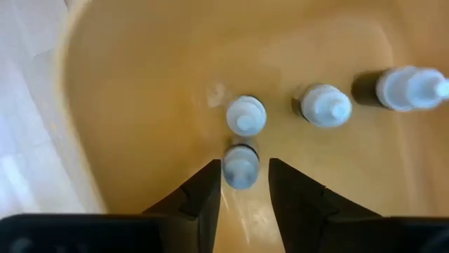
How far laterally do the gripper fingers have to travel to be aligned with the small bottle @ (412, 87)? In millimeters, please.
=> 62 mm right
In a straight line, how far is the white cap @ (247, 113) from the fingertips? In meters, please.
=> Around 0.028 m
